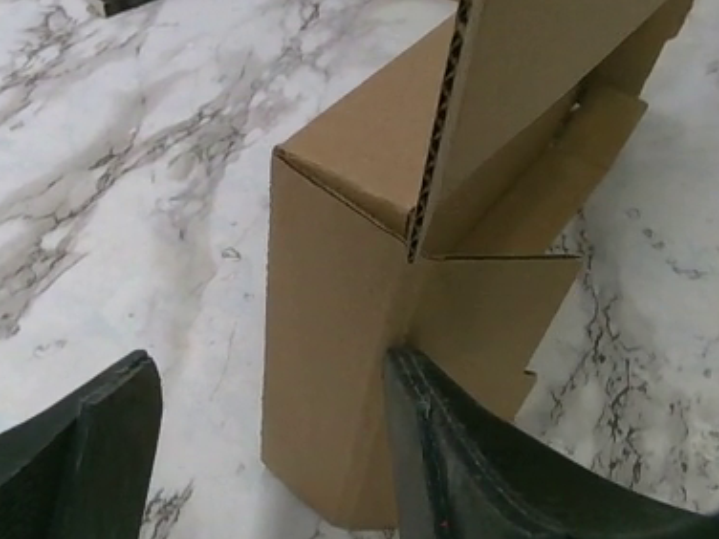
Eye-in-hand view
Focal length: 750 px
[request] Of the spot at pixel (601, 497) and the spot at pixel (429, 417), which is a longer way from the camera?
[reply] the spot at pixel (429, 417)
[request] Give me the depth of the spot at pixel (146, 226).
[reply] 31.7 cm
[request] The spot at pixel (278, 499) or the spot at pixel (282, 239): which one is nearer the camera?
[reply] the spot at pixel (282, 239)
[request] Say the depth of the spot at pixel (264, 44).
[reply] 41.4 cm
[request] The spot at pixel (264, 44) from the spot at pixel (146, 226), distance?
[reply] 14.9 cm
[request] I'd like to know the distance between the spot at pixel (282, 239) and the spot at pixel (278, 499).
[reply] 11.4 cm
[request] What's the z-distance of the spot at pixel (10, 532) from the camera?
[reply] 7.1 cm
[request] How far is the spot at pixel (601, 497) located from the spot at pixel (10, 532)?
[reply] 5.9 cm
